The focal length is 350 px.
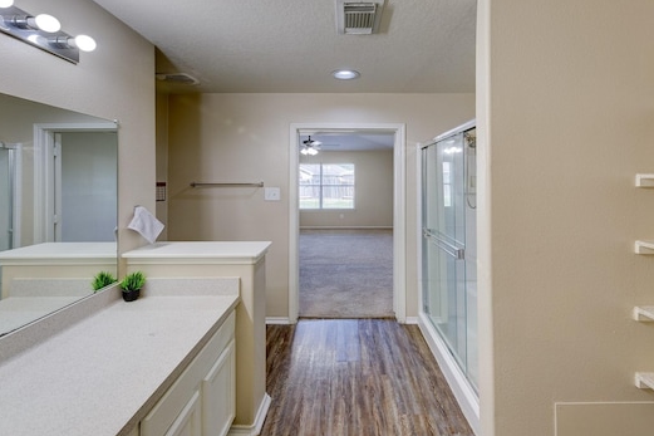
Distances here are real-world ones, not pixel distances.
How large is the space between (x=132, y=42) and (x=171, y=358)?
5.34 ft

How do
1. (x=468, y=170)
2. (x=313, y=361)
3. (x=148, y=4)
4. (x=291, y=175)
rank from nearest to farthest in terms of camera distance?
(x=148, y=4)
(x=468, y=170)
(x=313, y=361)
(x=291, y=175)

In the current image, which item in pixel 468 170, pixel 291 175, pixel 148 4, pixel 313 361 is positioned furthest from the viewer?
pixel 291 175

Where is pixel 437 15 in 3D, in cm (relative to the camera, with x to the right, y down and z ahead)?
(55, -99, 161)

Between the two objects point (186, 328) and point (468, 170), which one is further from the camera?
point (468, 170)

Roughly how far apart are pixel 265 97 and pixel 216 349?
229 centimetres

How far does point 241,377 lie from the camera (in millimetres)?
1829

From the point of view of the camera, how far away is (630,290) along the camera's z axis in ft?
4.30

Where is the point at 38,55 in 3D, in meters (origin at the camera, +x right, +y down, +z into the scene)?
(-1.08, -0.61, 1.36)

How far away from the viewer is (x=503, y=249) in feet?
4.42

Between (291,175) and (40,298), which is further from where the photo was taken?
(291,175)

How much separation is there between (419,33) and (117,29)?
155 centimetres

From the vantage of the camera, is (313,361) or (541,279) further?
(313,361)

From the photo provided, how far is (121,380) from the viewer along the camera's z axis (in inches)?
42.7

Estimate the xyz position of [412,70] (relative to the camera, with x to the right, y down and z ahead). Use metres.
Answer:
(0.63, -1.07, 2.42)

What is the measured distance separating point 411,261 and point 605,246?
6.29ft

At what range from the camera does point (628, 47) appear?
127 cm

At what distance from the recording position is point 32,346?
4.33ft

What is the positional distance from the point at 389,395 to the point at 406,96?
7.89 feet

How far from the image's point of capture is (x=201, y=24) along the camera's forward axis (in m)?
1.78

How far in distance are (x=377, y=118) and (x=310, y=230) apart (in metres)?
6.91

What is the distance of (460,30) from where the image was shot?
1.76 meters

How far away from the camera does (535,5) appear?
1293 millimetres
